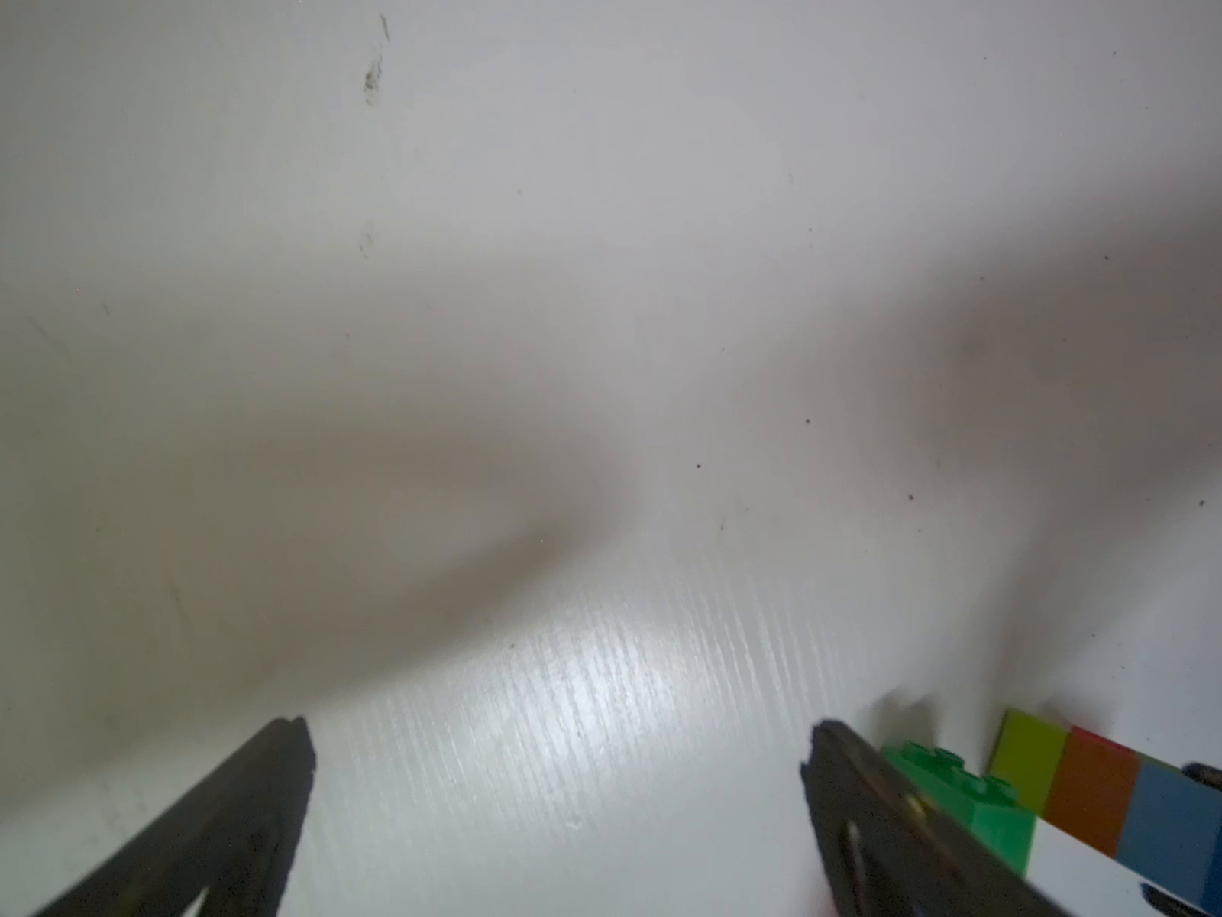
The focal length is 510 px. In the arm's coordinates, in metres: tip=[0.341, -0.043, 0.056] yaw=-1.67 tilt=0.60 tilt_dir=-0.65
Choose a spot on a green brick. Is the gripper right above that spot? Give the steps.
Green brick: at (964, 784)
Going straight down, the gripper lands at: (503, 663)
Error right in the picture: about 0.144 m
Error up in the picture: about -0.045 m
Picture right, in the arm's axes = (cos(yaw), sin(yaw)) = (cos(-1.67), sin(-1.67)) = (-0.099, -0.995)
Picture up, in the arm's axes = (-sin(yaw), cos(yaw)) = (0.995, -0.099)
Move = error right * picture right + error up * picture up = 0.144 * (-0.099, -0.995) + (-0.045) * (0.995, -0.099) = (-0.059, -0.139) m
Goal = tip + move = (0.341, -0.043) + (-0.059, -0.139) = (0.282, -0.182) m
Length of the move = sqrt((-0.059)^2 + (-0.139)^2) = 0.151 m
Lined up (within 0.02 m)? 0.151 >= 0.02, so no
